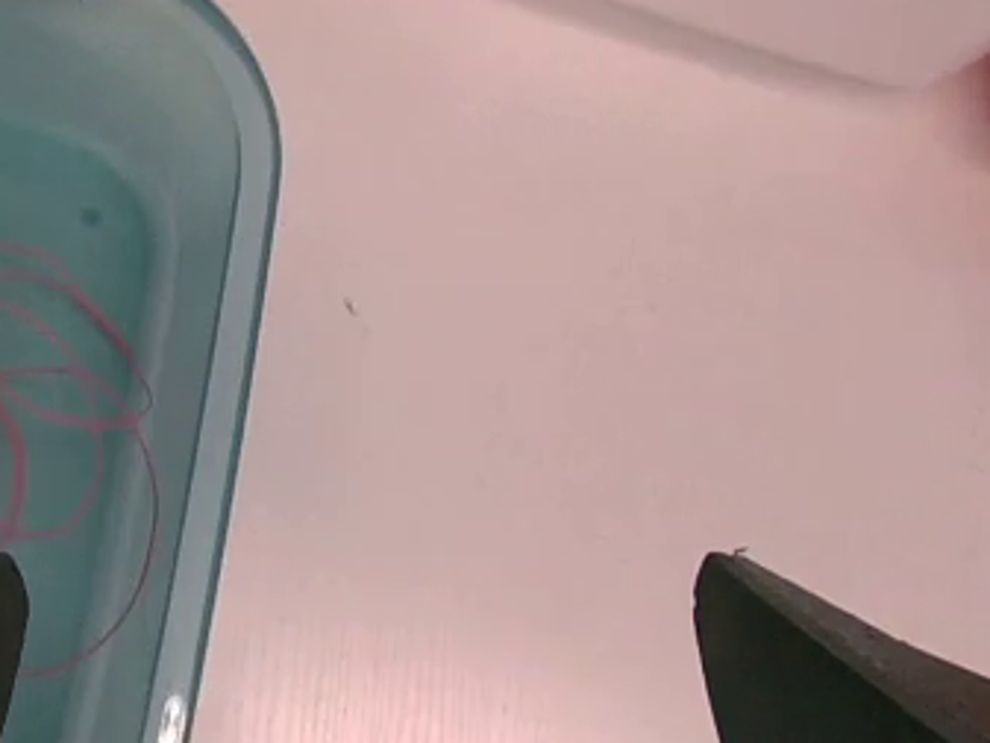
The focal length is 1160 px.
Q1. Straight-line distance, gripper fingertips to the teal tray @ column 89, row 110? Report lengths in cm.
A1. approx. 34.2 cm

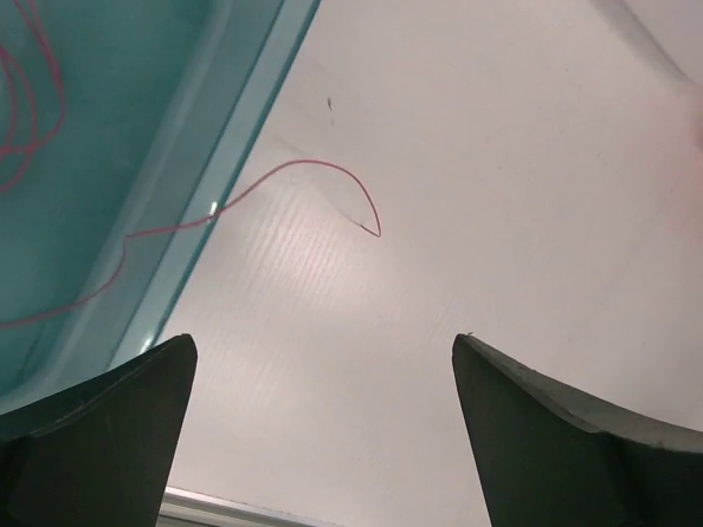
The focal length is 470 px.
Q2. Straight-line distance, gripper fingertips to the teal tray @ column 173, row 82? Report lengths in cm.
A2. approx. 18.1 cm

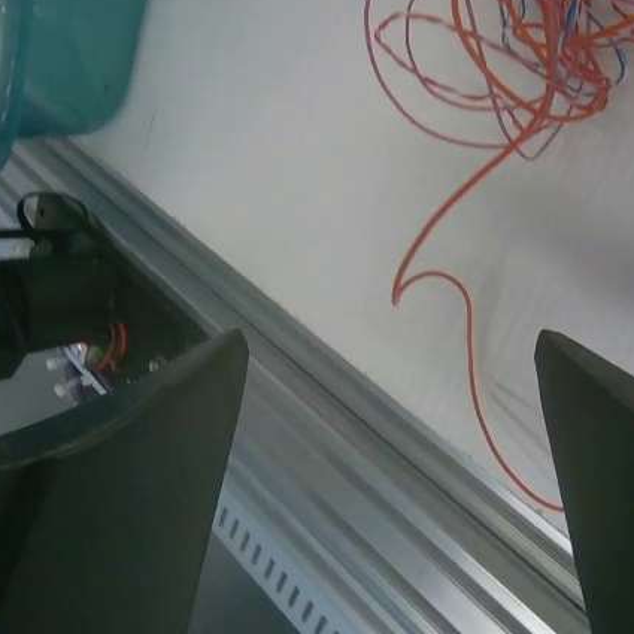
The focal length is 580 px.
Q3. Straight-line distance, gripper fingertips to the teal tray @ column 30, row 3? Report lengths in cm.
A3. approx. 28.2 cm

